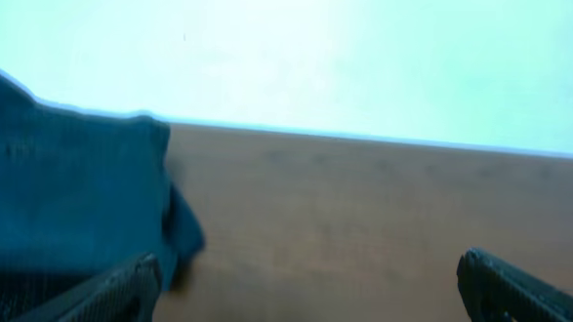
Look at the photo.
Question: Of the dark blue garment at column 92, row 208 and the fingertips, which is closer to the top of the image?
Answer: the dark blue garment at column 92, row 208

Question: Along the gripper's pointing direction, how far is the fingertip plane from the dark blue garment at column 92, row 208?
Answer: 14.1 centimeters

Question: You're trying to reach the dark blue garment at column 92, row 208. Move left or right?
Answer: left

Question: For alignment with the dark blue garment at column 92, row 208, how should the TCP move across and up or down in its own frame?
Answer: 17.9 centimeters left, 8.1 centimeters down

